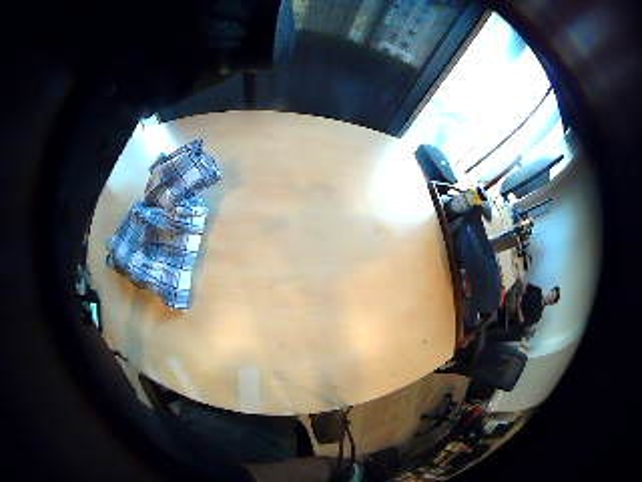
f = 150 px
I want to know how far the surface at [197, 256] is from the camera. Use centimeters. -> about 19.6 cm
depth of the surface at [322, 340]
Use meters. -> about 0.184 m
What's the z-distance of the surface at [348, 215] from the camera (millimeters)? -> about 305 mm
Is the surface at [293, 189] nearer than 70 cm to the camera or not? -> yes
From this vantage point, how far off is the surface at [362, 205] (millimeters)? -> about 328 mm
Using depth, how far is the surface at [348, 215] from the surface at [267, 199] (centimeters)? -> about 15.8 cm
